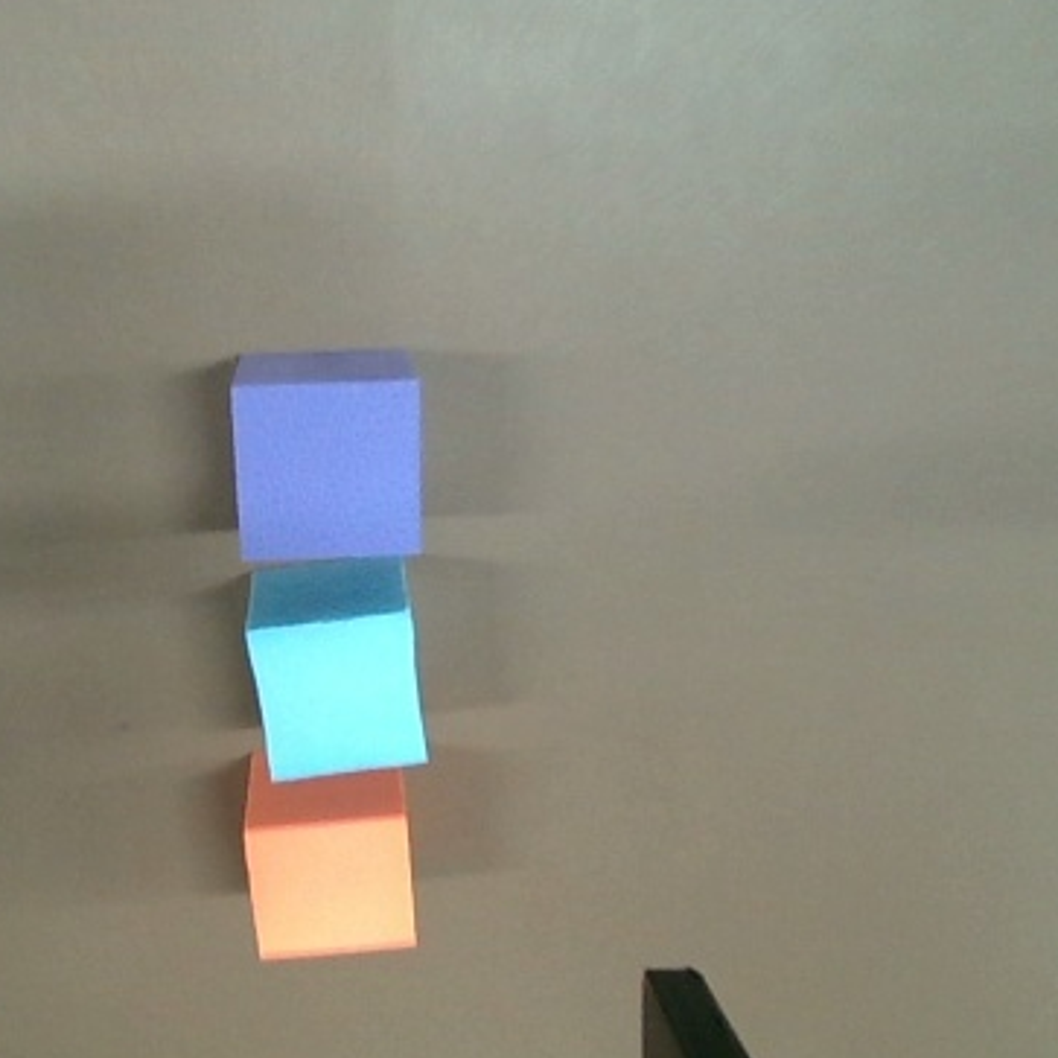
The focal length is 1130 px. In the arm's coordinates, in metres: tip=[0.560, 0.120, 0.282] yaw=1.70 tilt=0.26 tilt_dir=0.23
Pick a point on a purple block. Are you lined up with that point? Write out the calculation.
Purple block: at (330, 421)
Where the gripper would land: (327, 515)
Offset right in the picture ≈ 0.002 m
Offset up in the picture ≈ 0.032 m
Picture right, in the arm's axes = (cos(yaw), sin(yaw)) = (cos(1.70), sin(1.70)) = (-0.129, 0.992)
Picture up, in the arm's axes = (-sin(yaw), cos(yaw)) = (-0.992, -0.129)
Move = offset right · picture right + offset up · picture up = 0.002 · (-0.129, 0.992) + 0.032 · (-0.992, -0.129) = (-0.032, -0.002) m
New position = tip + move = (0.560, 0.120) + (-0.032, -0.002) = (0.528, 0.118) m
Distance to move = √((-0.032)² + (-0.002)²) = 0.032 m
Lined up (within 0.02 m)? 0.032 ≥ 0.02, so no
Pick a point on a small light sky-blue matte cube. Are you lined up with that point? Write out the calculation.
Small light sky-blue matte cube: at (330, 633)
Where the gripper would land: (327, 515)
Offset right in the picture ≈ 0.000 m
Offset up in the picture ≈ -0.044 m
Picture right, in the arm's axes = (cos(yaw), sin(yaw)) = (cos(1.70), sin(1.70)) = (-0.129, 0.992)
Picture up, in the arm's axes = (-sin(yaw), cos(yaw)) = (-0.992, -0.129)
Move = offset right · picture right + offset up · picture up = 0.000 · (-0.129, 0.992) + (-0.044) · (-0.992, -0.129) = (0.044, 0.006) m
New position = tip + move = (0.560, 0.120) + (0.044, 0.006) = (0.604, 0.126) m
Distance to move = √(0.044² + 0.006²) = 0.044 m
Lined up (within 0.02 m)? 0.044 ≥ 0.02, so no
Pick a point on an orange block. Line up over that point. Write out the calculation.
Orange block: at (324, 837)
Where the gripper would land: (327, 515)
Offset right in the picture ≈ -0.004 m
Offset up in the picture ≈ -0.127 m
Picture right, in the arm's axes = (cos(yaw), sin(yaw)) = (cos(1.70), sin(1.70)) = (-0.129, 0.992)
Picture up, in the arm's axes = (-sin(yaw), cos(yaw)) = (-0.992, -0.129)
Move = offset right · picture right + offset up · picture up = -0.004 · (-0.129, 0.992) + (-0.127) · (-0.992, -0.129) = (0.127, 0.012) m
New position = tip + move = (0.560, 0.120) + (0.127, 0.012) = (0.687, 0.132) m
Distance to move = √(0.127² + 0.012²) = 0.128 m
Already lined up (within 0.02 m)? 0.128 ≥ 0.02, so no
